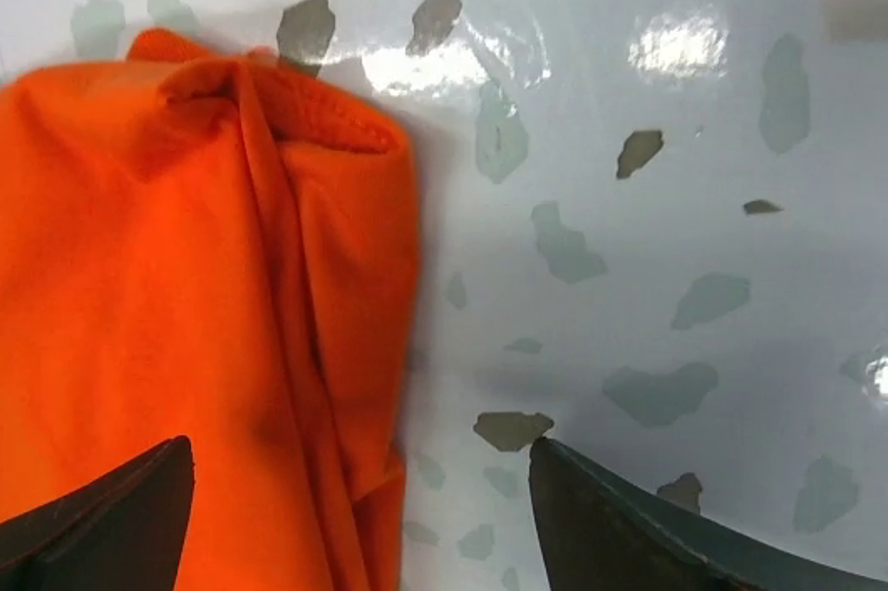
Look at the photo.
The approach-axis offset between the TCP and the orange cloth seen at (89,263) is 2.2 inches.
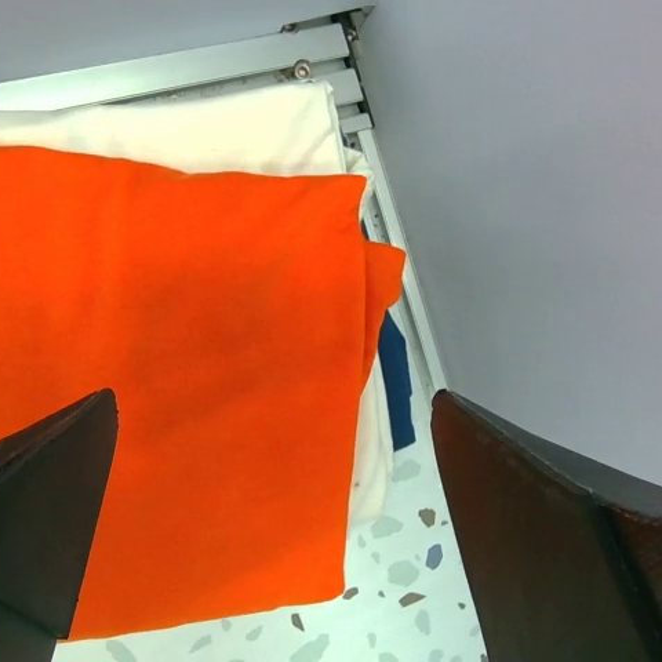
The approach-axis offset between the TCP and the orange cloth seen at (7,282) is 3.2 inches.
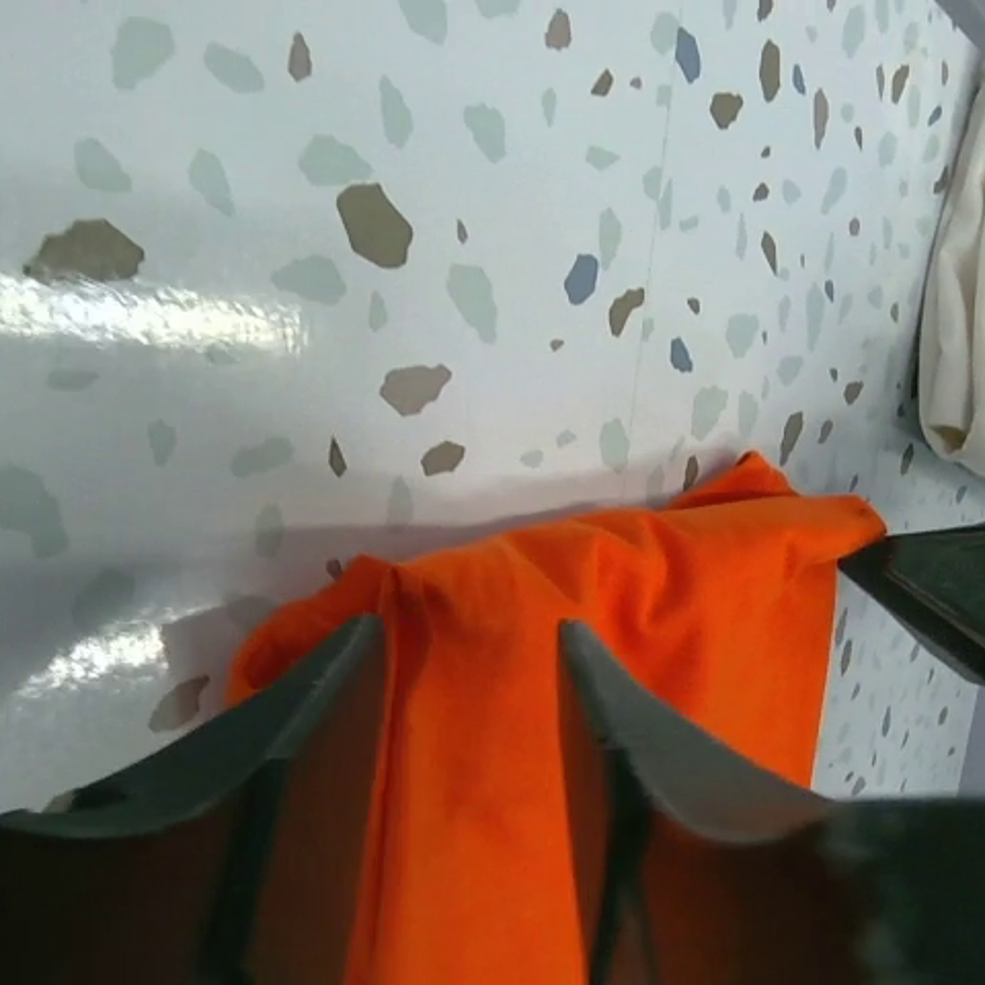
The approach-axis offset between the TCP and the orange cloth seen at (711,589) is 2.3 inches.
